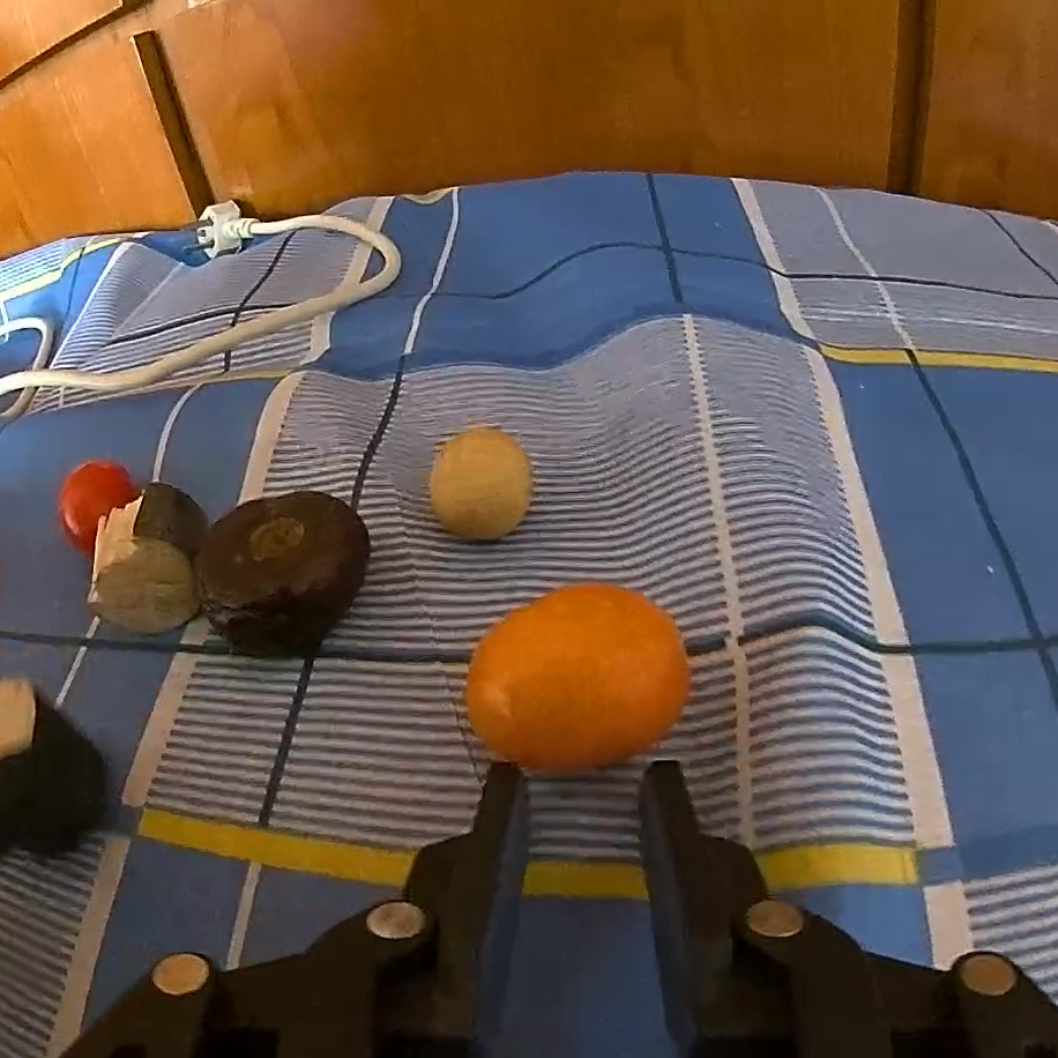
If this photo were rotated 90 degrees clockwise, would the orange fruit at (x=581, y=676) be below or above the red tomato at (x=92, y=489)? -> below
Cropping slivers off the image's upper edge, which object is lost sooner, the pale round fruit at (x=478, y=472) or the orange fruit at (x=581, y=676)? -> the pale round fruit
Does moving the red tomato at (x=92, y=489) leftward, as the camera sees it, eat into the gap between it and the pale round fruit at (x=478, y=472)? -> no
